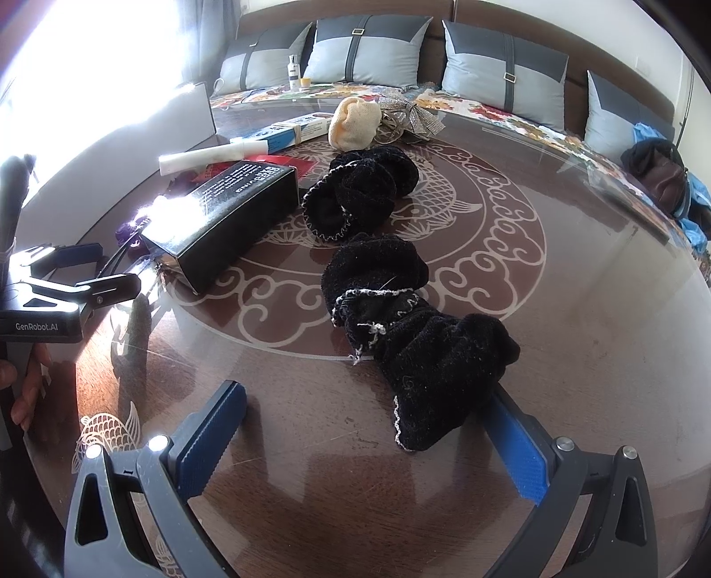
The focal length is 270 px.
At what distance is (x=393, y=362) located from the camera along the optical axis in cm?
9.5

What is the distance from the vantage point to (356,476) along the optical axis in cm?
9.5

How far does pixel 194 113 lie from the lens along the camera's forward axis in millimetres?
288

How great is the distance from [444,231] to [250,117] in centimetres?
45.5

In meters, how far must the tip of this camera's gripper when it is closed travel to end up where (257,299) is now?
0.072

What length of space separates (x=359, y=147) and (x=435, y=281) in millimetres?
180

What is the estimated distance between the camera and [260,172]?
167 mm

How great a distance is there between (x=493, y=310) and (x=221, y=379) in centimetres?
14.8

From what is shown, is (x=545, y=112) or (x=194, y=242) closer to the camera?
(x=194, y=242)

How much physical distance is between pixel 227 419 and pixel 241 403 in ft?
0.047

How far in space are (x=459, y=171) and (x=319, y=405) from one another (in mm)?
249

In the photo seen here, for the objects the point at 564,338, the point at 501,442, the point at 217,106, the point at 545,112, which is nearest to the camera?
the point at 501,442

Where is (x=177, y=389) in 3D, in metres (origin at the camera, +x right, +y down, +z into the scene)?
(-0.093, 0.043, 0.113)

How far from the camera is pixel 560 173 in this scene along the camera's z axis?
0.279m

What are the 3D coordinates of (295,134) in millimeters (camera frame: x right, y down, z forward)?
(-73, -196, 263)

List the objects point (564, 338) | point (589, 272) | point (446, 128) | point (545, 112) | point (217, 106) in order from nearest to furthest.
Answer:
point (564, 338)
point (589, 272)
point (446, 128)
point (545, 112)
point (217, 106)

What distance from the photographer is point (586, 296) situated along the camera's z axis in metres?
0.149

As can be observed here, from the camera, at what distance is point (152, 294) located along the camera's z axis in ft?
0.488

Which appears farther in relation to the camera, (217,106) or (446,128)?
(217,106)

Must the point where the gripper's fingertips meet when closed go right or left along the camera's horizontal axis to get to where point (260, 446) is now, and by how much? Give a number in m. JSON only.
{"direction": "left", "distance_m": 0.044}

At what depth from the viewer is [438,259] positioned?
0.539 ft

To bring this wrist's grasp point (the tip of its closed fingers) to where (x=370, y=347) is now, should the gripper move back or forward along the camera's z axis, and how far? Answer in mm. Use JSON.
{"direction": "back", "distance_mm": 25}

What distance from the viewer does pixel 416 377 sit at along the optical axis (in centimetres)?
8.8

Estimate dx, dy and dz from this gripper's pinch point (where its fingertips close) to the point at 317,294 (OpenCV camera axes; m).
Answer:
(-0.024, -0.042, 0.019)

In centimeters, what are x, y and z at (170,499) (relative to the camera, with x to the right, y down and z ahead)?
(-4.6, 4.7, 4.2)

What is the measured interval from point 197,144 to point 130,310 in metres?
0.337
